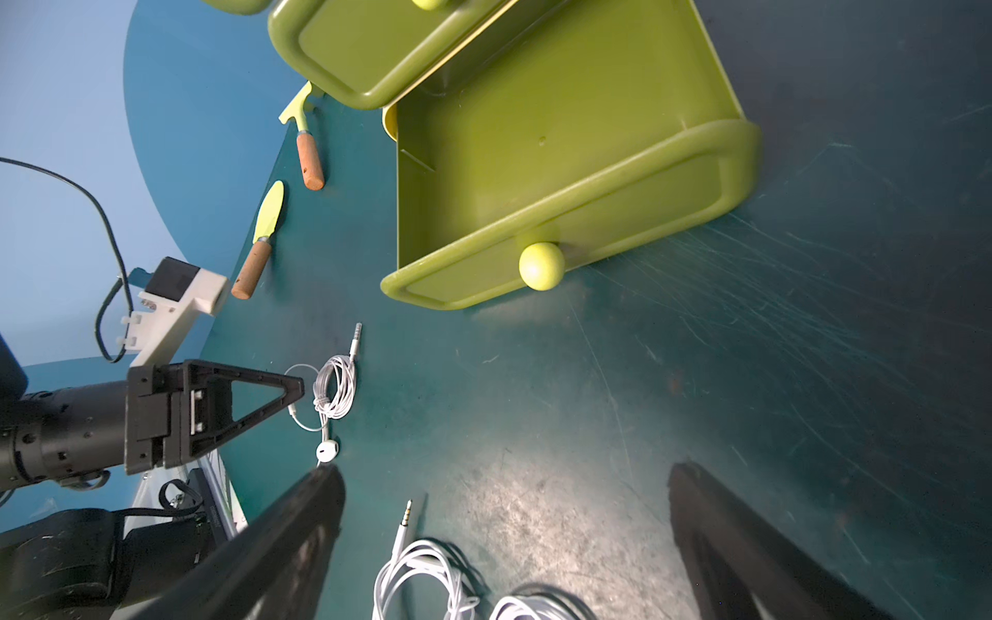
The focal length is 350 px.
**To get the round pale knob at pixel (542, 259) straight ahead of the gripper, up or down in its camera view? Format: JSON**
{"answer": "up"}

**I need to line up with the round pale knob at pixel (542, 259). How far sideways? Report lengths in centimetres. Format: JSON Use signs: + is right.**
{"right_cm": 2.2}

**I need the approach-axis distance from the fingertips to the round pale knob at pixel (542, 259). Report lengths in centimetres. Format: JSON**
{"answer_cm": 9.9}

